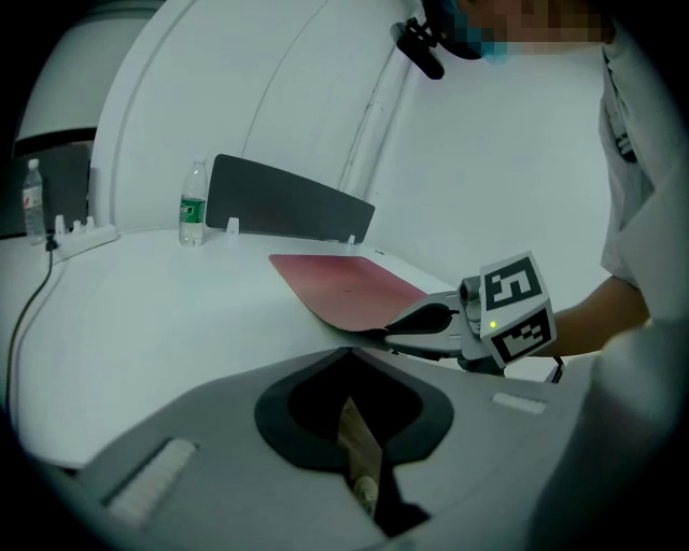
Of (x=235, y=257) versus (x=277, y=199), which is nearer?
(x=235, y=257)

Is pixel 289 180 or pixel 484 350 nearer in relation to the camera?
pixel 484 350

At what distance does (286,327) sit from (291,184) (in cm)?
53.9

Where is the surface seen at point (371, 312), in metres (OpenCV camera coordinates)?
(0.055, 0.087, 0.342)

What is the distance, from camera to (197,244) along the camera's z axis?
339mm

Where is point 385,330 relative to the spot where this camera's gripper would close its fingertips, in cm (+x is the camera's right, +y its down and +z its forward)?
(4.5, 2.6, 10.0)

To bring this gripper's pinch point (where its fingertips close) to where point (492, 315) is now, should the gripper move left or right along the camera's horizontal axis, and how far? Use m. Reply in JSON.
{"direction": "right", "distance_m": 0.115}

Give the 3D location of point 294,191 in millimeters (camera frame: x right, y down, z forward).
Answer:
(-202, -316, 573)

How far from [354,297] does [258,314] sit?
0.216 metres

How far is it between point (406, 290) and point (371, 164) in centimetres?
81.4

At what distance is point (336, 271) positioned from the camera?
1.605ft

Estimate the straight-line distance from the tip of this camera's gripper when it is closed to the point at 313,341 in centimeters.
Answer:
13.4

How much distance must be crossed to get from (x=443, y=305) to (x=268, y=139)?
784 millimetres

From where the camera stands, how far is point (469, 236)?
75.3cm

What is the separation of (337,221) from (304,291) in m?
0.542

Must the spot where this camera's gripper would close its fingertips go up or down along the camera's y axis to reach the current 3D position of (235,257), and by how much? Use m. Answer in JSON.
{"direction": "up", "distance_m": 0.091}

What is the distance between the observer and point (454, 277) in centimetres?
82.3

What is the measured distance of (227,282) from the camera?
27.0cm

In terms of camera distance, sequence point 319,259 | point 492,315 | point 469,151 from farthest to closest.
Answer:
point 469,151 → point 319,259 → point 492,315

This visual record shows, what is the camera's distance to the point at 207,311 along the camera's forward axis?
0.192 m

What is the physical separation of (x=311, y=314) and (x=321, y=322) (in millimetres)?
23

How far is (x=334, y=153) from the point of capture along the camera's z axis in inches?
28.17

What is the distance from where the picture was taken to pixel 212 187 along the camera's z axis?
385mm

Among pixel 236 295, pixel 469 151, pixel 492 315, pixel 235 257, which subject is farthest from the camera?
pixel 469 151

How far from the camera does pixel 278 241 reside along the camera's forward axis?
0.578m

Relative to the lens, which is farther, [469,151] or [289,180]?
[469,151]

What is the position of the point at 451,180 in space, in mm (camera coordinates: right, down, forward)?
(616, -544, 781)
